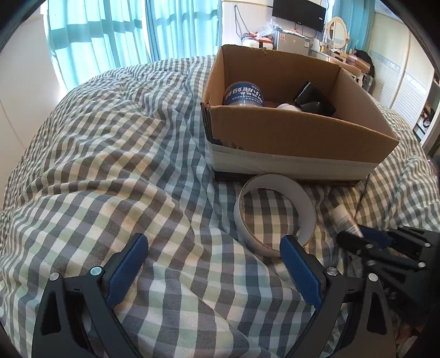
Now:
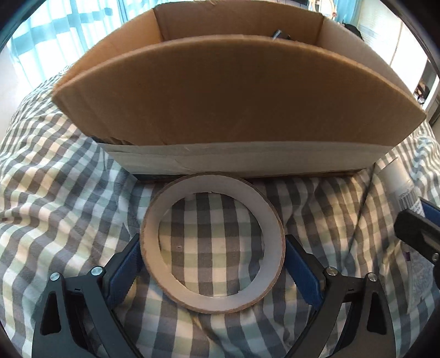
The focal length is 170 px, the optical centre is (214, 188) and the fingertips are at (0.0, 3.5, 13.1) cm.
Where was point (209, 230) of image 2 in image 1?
[269, 211]
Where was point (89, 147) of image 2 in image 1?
[165, 148]
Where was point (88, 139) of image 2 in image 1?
[164, 141]
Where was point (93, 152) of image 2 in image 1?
[169, 152]
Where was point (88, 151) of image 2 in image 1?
[166, 150]
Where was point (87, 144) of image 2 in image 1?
[164, 145]
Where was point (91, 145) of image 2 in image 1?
[167, 146]
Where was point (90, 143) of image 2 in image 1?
[166, 144]
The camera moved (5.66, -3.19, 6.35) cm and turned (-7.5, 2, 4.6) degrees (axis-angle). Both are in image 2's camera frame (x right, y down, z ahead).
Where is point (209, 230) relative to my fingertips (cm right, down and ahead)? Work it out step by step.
In image 1: (269, 211)
Lens distortion: too large to triangulate
Depth ≈ 11.3 cm
Right of the camera = (x − centre x) × depth / focal length = (209 − 214) × 11.3 / 170 = -0.3 cm
Down from the camera = (y − centre y) × depth / focal length = (230 − 188) × 11.3 / 170 = 2.8 cm
Offset = (right, down, depth) − fingertips = (-0.3, 2.8, 11.3) − (0.0, 3.5, 13.1) = (-0.3, -0.7, -1.8) cm
Between the fingers? maybe
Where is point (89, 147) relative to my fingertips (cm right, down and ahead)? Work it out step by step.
In image 1: (165, 148)
Lens distortion: too large to triangulate
Depth ≈ 13.8 cm
Right of the camera ≈ -13.0 cm
Down from the camera ≈ -4.3 cm
Offset = (right, down, depth) − fingertips = (-13.0, -4.3, 13.8) − (0.0, 3.5, 13.1) = (-13.0, -7.8, 0.7) cm
Between the fingers? no
